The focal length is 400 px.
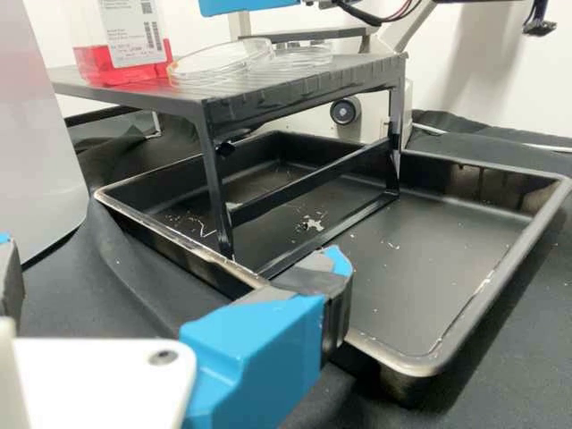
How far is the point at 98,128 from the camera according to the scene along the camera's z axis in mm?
800

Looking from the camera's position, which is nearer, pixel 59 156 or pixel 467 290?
pixel 467 290

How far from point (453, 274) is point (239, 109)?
21.7 centimetres

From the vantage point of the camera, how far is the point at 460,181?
1.422ft

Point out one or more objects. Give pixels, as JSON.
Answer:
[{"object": "lid", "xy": [299, 55]}, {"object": "petri dish", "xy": [219, 58]}]

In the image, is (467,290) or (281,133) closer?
(467,290)

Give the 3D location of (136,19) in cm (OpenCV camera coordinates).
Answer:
(-13.2, -17.6, 36.3)

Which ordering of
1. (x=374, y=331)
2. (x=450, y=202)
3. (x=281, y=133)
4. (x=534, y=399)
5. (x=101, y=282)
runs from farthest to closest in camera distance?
(x=281, y=133) > (x=450, y=202) > (x=101, y=282) > (x=374, y=331) > (x=534, y=399)

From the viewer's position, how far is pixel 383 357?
20.4cm

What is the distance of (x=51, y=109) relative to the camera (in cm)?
40.4

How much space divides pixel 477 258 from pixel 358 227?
0.112 metres

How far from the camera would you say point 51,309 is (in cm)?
33.2

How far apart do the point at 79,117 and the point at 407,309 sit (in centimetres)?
68.6

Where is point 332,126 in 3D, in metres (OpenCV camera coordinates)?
(0.073, -0.136, 0.609)

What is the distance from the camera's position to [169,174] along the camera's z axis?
1.607ft

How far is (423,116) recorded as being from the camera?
710 mm

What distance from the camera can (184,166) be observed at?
50.2cm
